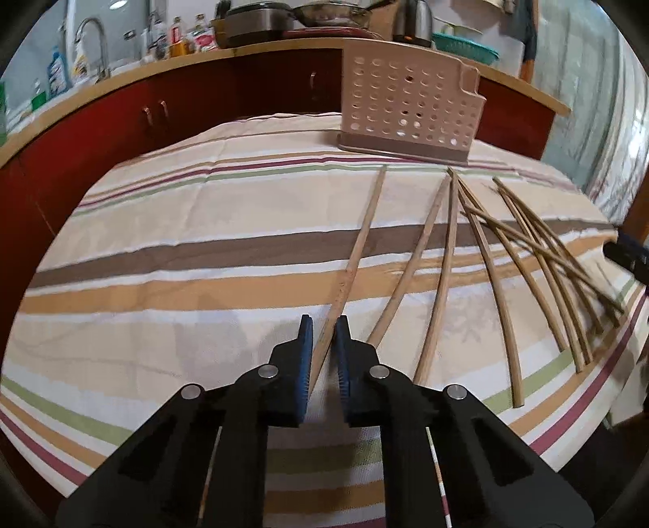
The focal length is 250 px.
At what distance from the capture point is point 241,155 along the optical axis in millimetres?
283

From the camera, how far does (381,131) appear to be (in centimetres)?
27.1

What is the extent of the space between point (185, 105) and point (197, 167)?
22.00 inches

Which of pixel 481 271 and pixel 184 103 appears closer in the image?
pixel 481 271

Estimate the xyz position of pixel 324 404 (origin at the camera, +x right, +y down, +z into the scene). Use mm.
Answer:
(0, 67, 105)

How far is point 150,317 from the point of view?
129 mm

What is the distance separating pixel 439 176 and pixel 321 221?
0.17 metres

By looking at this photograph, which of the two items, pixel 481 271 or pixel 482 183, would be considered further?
pixel 482 183

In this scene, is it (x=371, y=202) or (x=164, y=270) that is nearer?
(x=164, y=270)

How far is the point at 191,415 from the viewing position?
48mm

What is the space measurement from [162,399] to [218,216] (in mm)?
150

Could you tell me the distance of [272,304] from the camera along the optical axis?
0.14 metres

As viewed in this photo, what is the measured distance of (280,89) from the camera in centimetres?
71.8

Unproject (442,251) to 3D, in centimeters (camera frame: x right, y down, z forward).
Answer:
(9.0, -0.9, 17.6)

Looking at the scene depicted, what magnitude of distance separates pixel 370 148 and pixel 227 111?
765 millimetres

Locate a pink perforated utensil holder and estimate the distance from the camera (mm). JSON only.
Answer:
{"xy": [410, 108], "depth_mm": 242}

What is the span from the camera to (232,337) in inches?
4.97

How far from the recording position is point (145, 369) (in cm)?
10.6

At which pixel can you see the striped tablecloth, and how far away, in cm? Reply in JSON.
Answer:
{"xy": [182, 228], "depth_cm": 18.7}
